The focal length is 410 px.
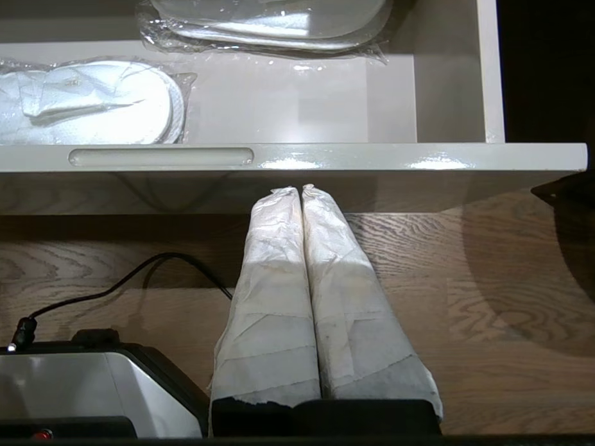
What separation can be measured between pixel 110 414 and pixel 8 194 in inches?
14.25

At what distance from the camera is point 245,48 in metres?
0.475

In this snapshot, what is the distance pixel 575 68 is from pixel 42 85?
40.14 inches

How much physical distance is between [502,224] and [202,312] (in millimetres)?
633

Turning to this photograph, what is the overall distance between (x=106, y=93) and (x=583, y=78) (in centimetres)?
96.9

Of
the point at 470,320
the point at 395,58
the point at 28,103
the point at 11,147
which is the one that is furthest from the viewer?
the point at 470,320

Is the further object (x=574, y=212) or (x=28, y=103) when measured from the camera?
(x=574, y=212)

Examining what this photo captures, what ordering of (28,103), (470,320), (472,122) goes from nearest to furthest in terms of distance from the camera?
(472,122)
(28,103)
(470,320)

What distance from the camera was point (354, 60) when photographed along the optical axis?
0.480m

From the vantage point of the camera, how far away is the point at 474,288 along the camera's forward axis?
0.851m

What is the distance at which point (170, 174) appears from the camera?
0.273m

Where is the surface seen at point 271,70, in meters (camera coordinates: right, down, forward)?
(-0.032, -0.175, 0.476)

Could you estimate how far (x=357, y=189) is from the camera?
338mm

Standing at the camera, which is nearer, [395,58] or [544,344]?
[395,58]

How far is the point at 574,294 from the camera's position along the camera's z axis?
863 millimetres

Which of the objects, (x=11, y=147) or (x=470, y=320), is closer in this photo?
(x=11, y=147)

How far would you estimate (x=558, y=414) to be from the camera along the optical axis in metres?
0.833

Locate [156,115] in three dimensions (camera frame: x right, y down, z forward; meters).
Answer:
(-0.150, -0.114, 0.427)

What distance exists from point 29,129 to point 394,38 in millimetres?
415

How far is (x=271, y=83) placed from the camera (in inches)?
18.63

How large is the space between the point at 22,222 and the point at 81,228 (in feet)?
0.431

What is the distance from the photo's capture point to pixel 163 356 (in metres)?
0.791

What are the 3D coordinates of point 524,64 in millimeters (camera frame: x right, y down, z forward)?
(484, -340, 922)
